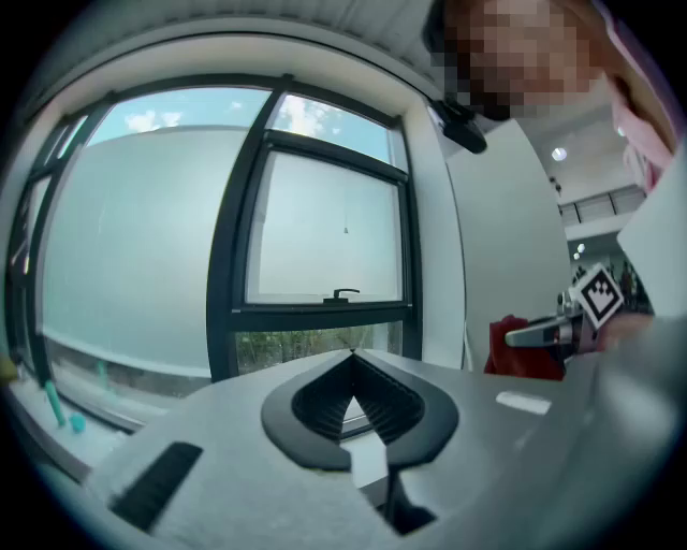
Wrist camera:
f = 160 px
Could you work out the distance between the spot at pixel column 213, row 227 and the spot at pixel column 288, row 220 (metres)? Roughly is fine.
Answer: 0.34 metres
What's the depth to the spot at pixel column 261, row 237 (metres)? Roughly is fine.
Answer: 0.67 metres
Depth to the spot at pixel column 432, row 258, please. I need it in metres. Roughly is fine.
Answer: 0.83 metres
How far is the spot at pixel column 213, row 198 from me, looking through this camera (metres)? Roughly is fine.
Answer: 0.56 metres
